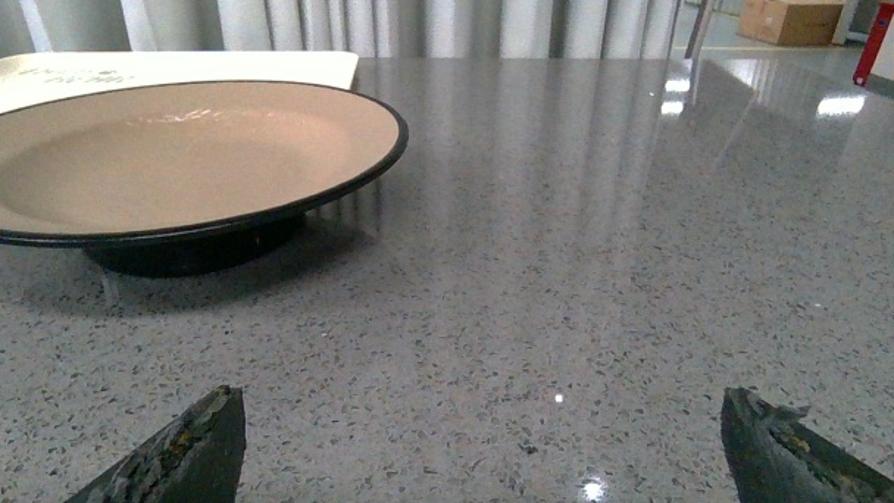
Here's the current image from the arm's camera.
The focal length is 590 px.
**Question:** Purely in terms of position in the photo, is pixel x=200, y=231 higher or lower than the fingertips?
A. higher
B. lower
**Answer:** A. higher

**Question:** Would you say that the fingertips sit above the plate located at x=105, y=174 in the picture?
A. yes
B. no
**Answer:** B. no

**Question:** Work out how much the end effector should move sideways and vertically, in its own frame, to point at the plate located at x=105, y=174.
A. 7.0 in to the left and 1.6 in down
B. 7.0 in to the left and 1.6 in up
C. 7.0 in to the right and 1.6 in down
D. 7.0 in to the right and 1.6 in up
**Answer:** A. 7.0 in to the left and 1.6 in down

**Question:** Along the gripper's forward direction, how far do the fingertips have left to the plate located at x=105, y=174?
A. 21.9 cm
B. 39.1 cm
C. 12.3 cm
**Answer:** A. 21.9 cm

